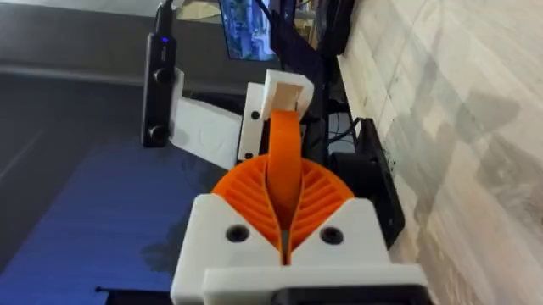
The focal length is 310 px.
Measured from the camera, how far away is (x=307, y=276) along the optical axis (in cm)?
10.9

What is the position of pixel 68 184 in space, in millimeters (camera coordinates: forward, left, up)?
(2289, 1528, -270)

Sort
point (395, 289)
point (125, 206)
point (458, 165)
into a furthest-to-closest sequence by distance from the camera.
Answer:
point (125, 206) > point (458, 165) > point (395, 289)

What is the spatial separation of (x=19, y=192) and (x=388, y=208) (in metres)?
2.697

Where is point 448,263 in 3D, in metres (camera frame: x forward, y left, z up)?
(0.276, -0.155, -0.104)

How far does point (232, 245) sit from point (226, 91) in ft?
9.816

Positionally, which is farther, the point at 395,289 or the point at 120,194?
the point at 120,194

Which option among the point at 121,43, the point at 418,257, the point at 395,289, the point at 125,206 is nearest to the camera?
the point at 395,289

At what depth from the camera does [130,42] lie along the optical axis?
2.711m

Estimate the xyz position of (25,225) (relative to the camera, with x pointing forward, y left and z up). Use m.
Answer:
(2.073, 1.674, -0.524)

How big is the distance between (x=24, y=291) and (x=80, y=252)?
0.332 m

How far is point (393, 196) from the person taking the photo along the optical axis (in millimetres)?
389

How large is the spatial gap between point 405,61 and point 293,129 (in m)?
0.287

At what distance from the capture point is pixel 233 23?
1378mm

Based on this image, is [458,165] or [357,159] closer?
[458,165]

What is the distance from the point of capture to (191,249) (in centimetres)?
13.0

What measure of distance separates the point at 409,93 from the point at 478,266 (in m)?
0.217

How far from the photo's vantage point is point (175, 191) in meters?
2.343

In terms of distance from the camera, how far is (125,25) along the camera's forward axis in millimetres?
2646

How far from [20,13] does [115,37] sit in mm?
791

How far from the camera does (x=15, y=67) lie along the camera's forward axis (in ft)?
9.276

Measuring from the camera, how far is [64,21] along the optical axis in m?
2.637

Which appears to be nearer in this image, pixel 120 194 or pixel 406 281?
pixel 406 281
